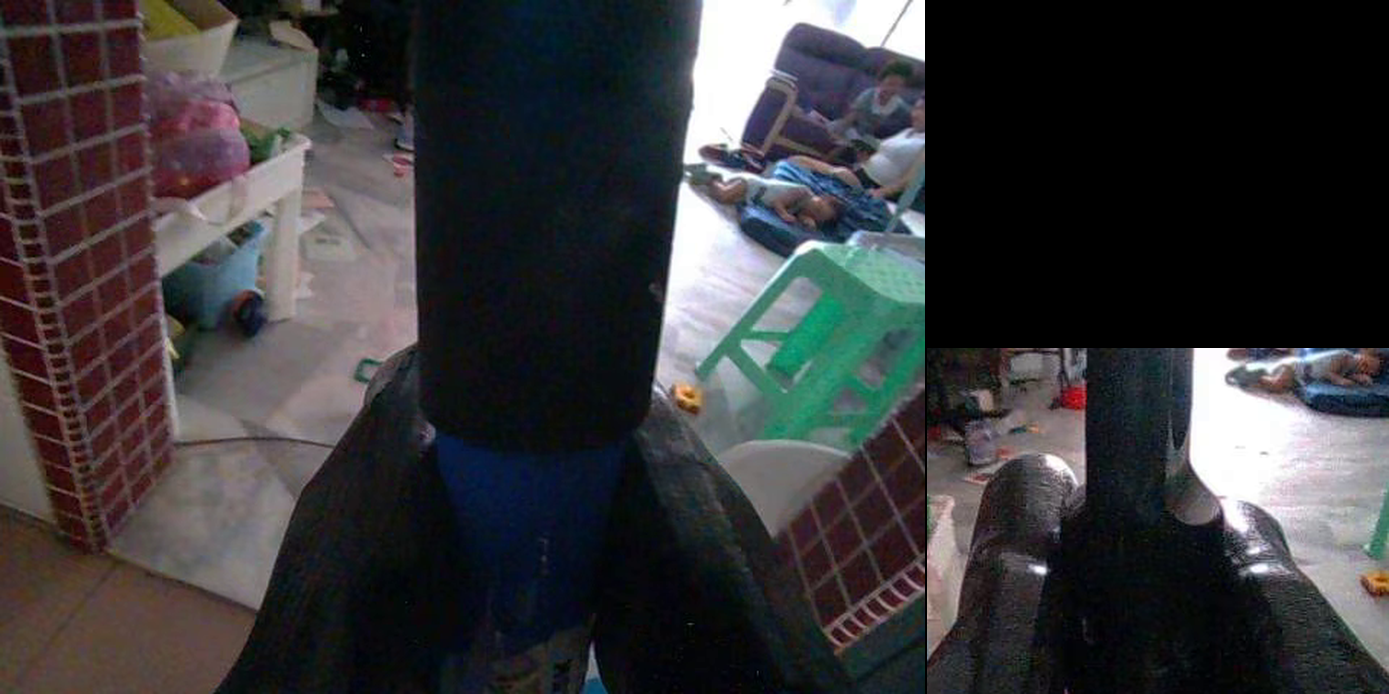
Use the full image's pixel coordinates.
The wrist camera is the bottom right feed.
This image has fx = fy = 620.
Work out how far the spot at [1155, 496] is from the camera's viewpoint.
Answer: 7.2 cm.
Could you estimate how far the spot at [1098, 662] is from the camera?
Answer: 8.2 cm.
Compute the depth of the spot at [1158, 449] in camera coordinates.
Answer: 7.1 cm.
the spot at [1070, 601] vs the spot at [927, 621], which is further away
Answer: The spot at [927, 621].
What depth does the camera see the spot at [1264, 598] at?
Answer: 7.4 cm.
What's the camera depth reading for the spot at [1314, 649]?
Answer: 6.6 cm.
